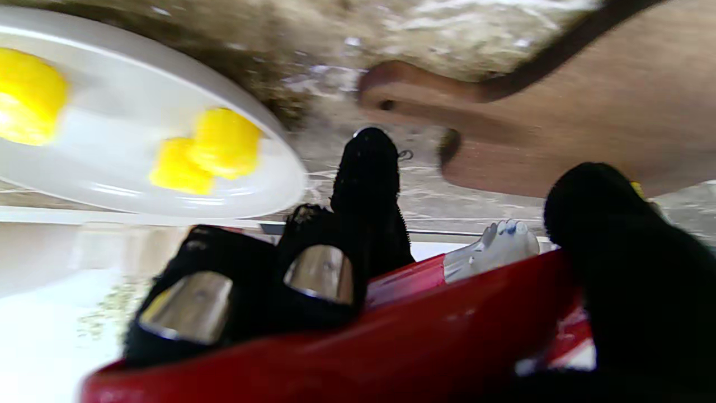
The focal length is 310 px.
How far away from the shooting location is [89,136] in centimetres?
23.4

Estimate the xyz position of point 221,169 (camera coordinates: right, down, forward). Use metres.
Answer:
(-0.083, -0.020, 0.199)

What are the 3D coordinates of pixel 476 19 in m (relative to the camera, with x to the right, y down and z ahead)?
(0.061, -0.086, 0.145)

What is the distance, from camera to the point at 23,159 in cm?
24.0

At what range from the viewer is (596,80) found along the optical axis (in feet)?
0.527

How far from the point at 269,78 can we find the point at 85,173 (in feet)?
0.715

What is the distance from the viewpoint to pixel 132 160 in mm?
266

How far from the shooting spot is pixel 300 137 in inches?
9.62

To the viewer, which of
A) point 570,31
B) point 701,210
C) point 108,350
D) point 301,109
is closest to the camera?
point 570,31

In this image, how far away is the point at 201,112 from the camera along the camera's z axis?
206 millimetres

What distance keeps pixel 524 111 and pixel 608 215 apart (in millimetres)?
141

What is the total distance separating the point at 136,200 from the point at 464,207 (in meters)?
0.382

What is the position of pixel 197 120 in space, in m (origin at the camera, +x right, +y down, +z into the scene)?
(-0.107, -0.056, 0.214)

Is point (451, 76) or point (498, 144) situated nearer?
point (451, 76)

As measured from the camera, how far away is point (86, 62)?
164mm

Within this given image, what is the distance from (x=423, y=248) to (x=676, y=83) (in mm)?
472

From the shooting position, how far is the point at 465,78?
0.593ft

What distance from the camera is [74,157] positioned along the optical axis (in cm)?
25.9

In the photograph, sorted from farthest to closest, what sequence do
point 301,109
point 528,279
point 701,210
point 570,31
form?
point 701,210 → point 301,109 → point 570,31 → point 528,279

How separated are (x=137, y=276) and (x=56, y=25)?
496mm

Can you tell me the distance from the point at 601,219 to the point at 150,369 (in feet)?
0.315

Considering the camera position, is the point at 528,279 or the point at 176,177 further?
the point at 176,177

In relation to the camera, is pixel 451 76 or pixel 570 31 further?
pixel 451 76
